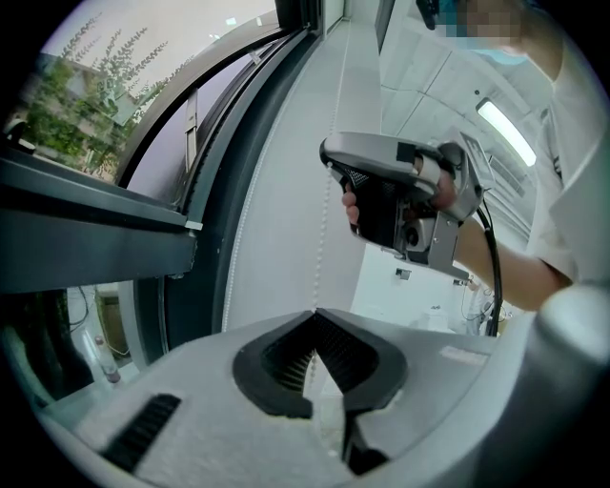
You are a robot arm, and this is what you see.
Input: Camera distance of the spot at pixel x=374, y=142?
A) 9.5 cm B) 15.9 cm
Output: A
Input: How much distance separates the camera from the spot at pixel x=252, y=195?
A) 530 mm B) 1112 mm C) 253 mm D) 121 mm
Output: C
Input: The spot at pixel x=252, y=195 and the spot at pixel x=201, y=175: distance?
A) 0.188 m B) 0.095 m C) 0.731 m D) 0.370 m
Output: B
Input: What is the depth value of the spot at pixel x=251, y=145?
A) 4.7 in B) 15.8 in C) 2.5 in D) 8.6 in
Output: D
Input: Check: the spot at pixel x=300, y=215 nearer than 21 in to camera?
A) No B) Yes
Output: B
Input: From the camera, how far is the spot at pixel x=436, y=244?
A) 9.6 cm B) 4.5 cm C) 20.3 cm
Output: A
